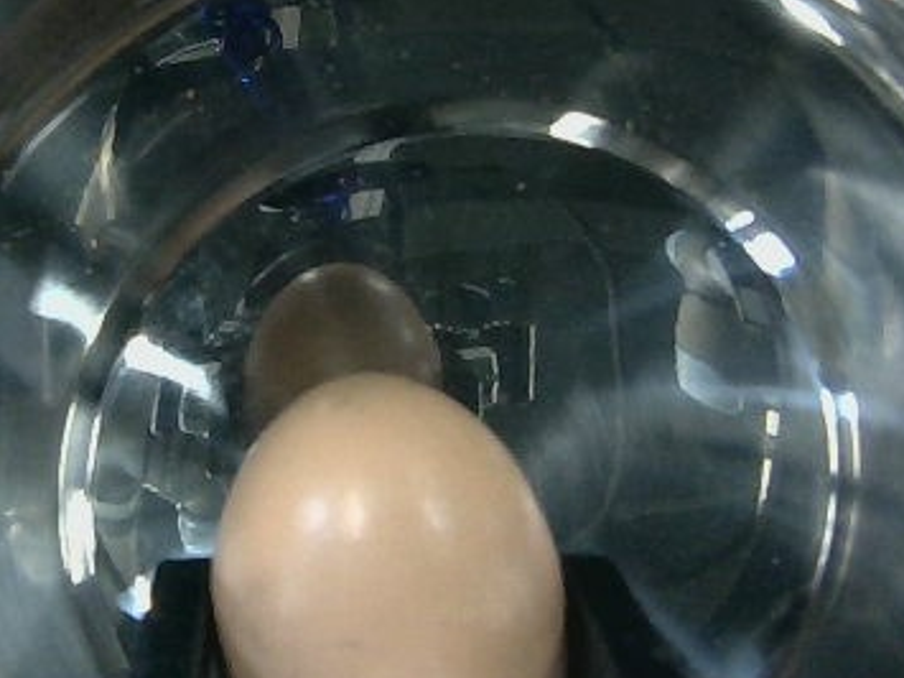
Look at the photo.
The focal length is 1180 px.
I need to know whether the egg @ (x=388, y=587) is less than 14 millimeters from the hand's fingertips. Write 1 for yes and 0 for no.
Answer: 0
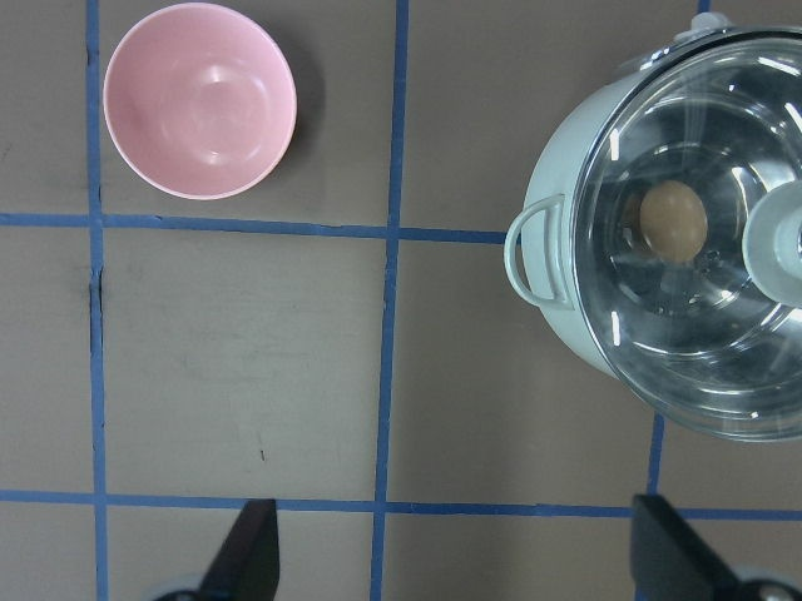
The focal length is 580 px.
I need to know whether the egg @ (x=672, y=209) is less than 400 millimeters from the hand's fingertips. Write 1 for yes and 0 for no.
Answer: 1
